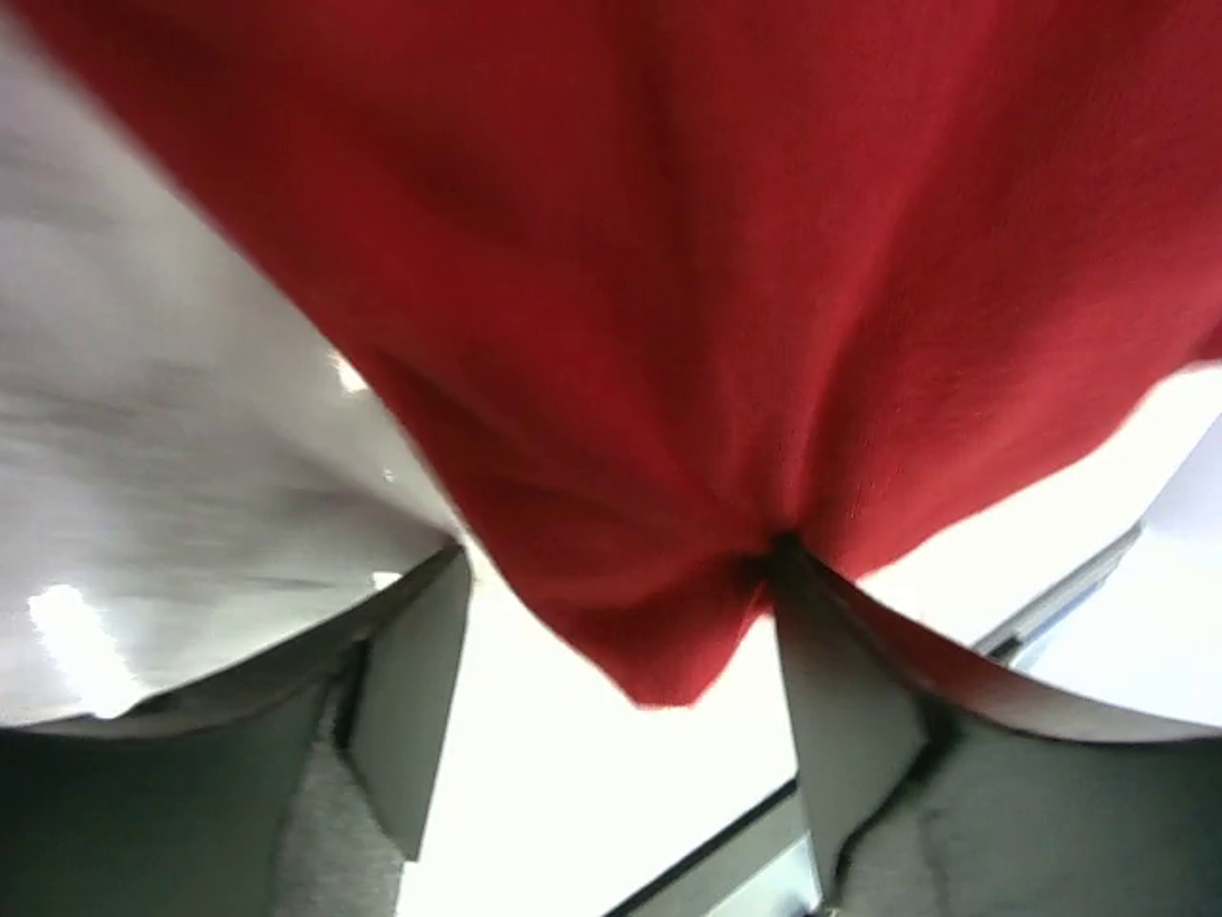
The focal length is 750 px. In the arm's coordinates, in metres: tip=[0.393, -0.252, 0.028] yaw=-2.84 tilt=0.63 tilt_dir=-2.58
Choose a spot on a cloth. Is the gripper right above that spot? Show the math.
Cloth: at (707, 277)
Spot straight below the gripper: (613, 555)
Gap right in the image: about 0.018 m
Gap up in the image: about 0.056 m
Image right, in the arm's axes = (cos(yaw), sin(yaw)) = (cos(-2.84), sin(-2.84)) = (-0.955, -0.297)
Image up, in the arm's axes = (-sin(yaw), cos(yaw)) = (0.297, -0.955)
Move = gap right * image right + gap up * image up = 0.018 * (-0.955, -0.297) + 0.056 * (0.297, -0.955) = (-0.001, -0.059) m
Goal = tip + move = (0.393, -0.252) + (-0.001, -0.059) = (0.392, -0.311) m
Length of the move = sqrt((-0.001)^2 + (-0.059)^2) = 0.059 m
Lined up (within 0.02 m)? 0.059 >= 0.02, so no
